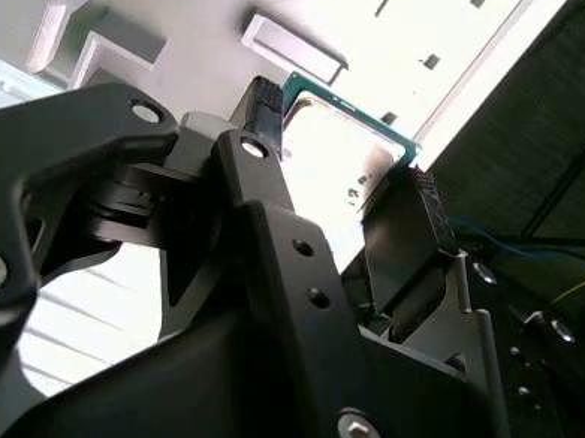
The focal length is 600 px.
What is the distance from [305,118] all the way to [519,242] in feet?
4.008

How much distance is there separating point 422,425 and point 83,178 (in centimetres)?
6.6

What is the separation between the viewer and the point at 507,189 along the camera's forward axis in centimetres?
131.6

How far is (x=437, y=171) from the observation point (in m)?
1.292

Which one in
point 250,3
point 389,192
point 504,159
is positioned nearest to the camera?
point 389,192

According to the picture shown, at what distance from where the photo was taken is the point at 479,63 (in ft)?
1.116

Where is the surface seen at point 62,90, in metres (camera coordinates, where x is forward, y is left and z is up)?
(0.348, 0.133, 0.074)

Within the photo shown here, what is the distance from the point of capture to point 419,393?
0.293ft

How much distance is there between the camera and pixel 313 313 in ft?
0.264

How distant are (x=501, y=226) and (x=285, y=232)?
1.363 metres

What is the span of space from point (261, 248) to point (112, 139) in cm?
3.4

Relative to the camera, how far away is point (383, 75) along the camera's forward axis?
344mm

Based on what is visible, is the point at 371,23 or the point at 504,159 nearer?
the point at 371,23

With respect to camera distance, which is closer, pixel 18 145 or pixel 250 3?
pixel 18 145

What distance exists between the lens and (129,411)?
64mm

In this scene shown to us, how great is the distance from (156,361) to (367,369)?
2.7cm

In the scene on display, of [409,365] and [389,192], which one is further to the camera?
[389,192]

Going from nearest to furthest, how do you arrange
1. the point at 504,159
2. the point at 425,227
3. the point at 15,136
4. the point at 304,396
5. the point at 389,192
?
the point at 304,396, the point at 15,136, the point at 425,227, the point at 389,192, the point at 504,159

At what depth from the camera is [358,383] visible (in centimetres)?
7.4

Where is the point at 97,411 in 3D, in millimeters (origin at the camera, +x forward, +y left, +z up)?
(62, 21, -21)

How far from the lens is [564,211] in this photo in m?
1.332

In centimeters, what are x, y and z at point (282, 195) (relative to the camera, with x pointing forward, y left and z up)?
(10.7, 0.2, 0.4)

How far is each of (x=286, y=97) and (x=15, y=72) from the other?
24.9 centimetres
